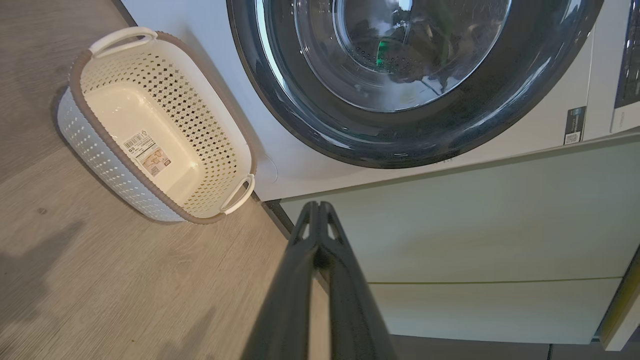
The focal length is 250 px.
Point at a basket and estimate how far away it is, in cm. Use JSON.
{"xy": [99, 155], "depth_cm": 32.9}
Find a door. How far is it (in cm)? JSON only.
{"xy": [400, 140], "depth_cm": 42.7}
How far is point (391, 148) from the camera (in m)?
0.43
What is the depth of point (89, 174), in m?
0.38
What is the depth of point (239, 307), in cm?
59.7
